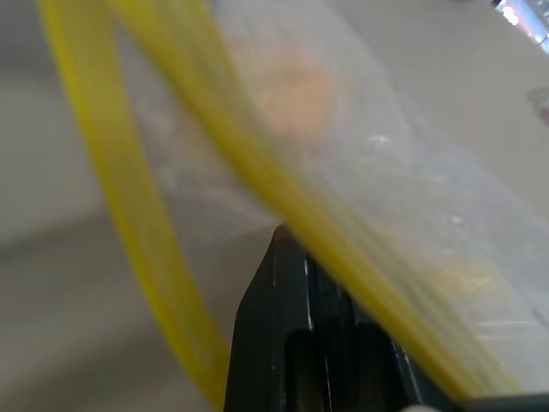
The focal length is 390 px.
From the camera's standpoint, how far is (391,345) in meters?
0.065

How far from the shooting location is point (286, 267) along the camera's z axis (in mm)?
73

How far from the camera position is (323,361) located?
0.066 meters

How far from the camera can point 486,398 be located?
2.21 inches

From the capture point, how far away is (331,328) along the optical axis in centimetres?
6.9

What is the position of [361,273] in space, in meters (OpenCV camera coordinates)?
(0.017, 0.013, 0.077)

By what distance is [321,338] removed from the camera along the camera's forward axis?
0.220 feet

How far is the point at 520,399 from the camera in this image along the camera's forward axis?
0.051 metres

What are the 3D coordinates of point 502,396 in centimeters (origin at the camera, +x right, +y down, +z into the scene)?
(3.2, 2.7, 5.5)

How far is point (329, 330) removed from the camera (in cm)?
6.9

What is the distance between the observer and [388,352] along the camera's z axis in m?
0.065
